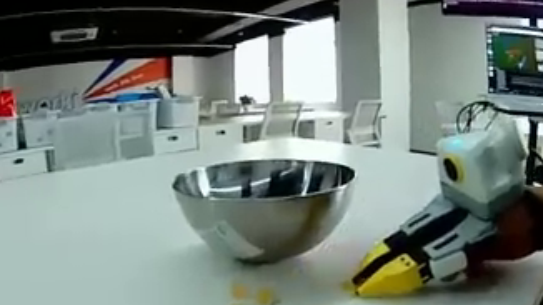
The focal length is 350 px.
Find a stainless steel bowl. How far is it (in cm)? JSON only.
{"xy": [260, 210], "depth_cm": 29.7}
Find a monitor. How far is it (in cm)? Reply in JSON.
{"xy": [527, 60], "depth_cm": 89.0}
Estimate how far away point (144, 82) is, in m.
6.302
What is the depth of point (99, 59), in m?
5.959
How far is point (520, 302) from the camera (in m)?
0.264
